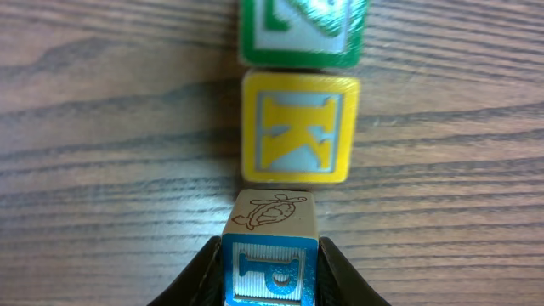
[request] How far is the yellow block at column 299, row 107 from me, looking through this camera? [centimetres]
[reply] 7.2 centimetres
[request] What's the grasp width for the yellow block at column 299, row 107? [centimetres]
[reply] 3.0 centimetres
